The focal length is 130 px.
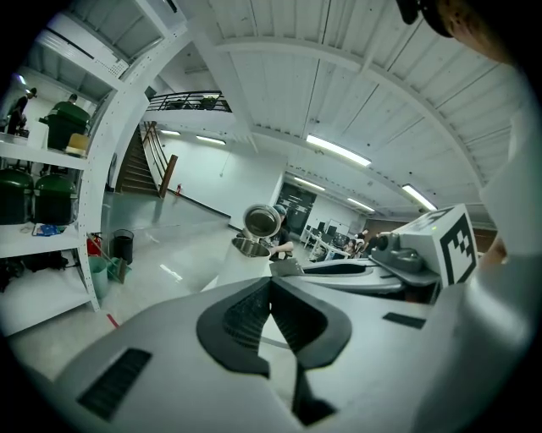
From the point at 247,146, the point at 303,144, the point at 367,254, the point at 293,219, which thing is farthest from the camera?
the point at 293,219

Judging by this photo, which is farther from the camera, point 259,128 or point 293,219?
point 293,219

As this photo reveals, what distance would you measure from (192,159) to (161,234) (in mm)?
3714

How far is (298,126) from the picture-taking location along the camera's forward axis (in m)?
2.28

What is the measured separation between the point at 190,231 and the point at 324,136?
11.038 feet

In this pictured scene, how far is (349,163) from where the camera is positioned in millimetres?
2536

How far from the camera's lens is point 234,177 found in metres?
4.12

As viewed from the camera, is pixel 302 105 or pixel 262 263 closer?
pixel 262 263

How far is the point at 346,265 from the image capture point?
129 millimetres

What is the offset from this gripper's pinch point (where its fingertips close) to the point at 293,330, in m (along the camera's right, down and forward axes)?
(0.009, 0.029, -0.037)

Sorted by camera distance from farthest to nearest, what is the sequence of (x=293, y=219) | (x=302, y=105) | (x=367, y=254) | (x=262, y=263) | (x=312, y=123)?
(x=293, y=219) → (x=367, y=254) → (x=312, y=123) → (x=302, y=105) → (x=262, y=263)

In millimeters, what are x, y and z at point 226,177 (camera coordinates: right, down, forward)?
(-1480, -1338, 4145)

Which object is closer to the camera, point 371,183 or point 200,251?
point 200,251

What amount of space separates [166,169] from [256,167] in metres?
2.75

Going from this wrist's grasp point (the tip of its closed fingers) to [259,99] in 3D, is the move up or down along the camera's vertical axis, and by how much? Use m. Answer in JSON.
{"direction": "up", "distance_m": 2.190}

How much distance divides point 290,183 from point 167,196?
14.616ft

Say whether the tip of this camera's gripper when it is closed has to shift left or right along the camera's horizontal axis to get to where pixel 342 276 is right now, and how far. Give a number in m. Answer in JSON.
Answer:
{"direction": "right", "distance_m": 0.051}

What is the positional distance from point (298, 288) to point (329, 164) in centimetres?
394.1

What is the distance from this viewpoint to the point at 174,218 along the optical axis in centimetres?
221.2

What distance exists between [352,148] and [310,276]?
3.04 meters

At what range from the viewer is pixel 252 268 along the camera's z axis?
346mm

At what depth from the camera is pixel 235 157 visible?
4.09 metres

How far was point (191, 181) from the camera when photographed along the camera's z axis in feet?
13.93

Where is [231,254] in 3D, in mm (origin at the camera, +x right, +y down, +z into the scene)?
(-108, 107, 344)

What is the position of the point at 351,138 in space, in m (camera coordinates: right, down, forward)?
(1.514, -1.460, 1.932)

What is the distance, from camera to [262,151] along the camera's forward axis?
4015mm

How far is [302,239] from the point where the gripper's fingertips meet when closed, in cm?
530.3
